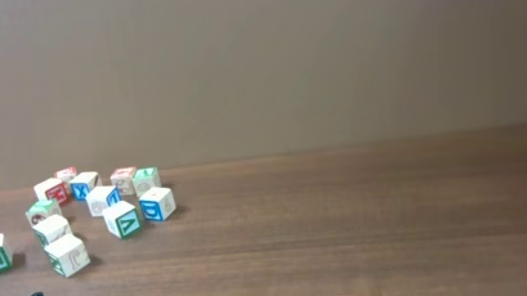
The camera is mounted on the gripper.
what depth is the green-marked cube at (120, 215) at
(Unit: mm) Roughly is fine. Leave out the unit.

484

Would the green-marked cube at (120, 215) make it through a 60 mm-wide passage? Yes or no?

yes

